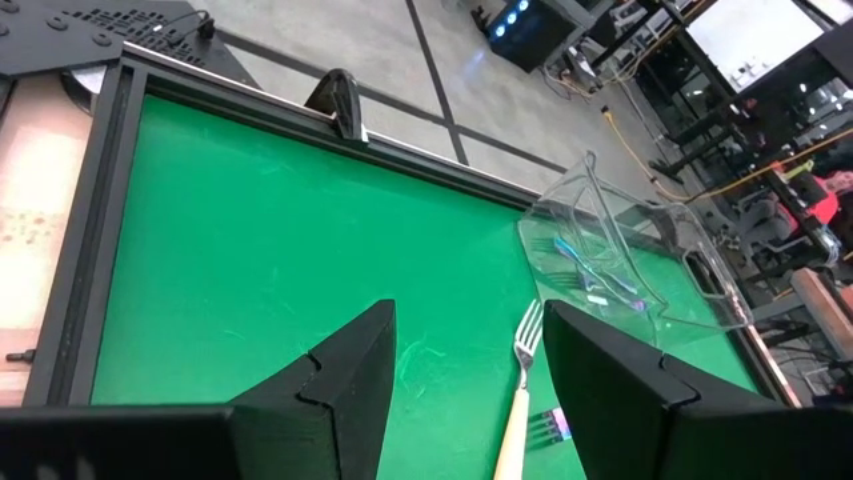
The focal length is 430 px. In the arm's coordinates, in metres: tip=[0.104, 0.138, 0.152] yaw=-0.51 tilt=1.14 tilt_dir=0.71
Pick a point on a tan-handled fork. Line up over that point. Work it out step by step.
Tan-handled fork: at (528, 332)
Spot straight below the gripper: (256, 447)
Error right in the picture ≈ 0.212 m
Error up in the picture ≈ 0.125 m
Picture right, in the arm's axes = (cos(yaw), sin(yaw)) = (cos(-0.51), sin(-0.51)) = (0.873, -0.488)
Picture up, in the arm's axes = (-sin(yaw), cos(yaw)) = (0.488, 0.873)
Move = error right × picture right + error up × picture up = 0.212 × (0.873, -0.488) + 0.125 × (0.488, 0.873) = (0.246, 0.006) m
Goal = tip + move = (0.104, 0.138) + (0.246, 0.006) = (0.350, 0.144) m
Length of the move = √(0.246² + 0.006²) = 0.246 m
Lined up before moving (within 0.02 m)? 0.246 ≥ 0.02, so no
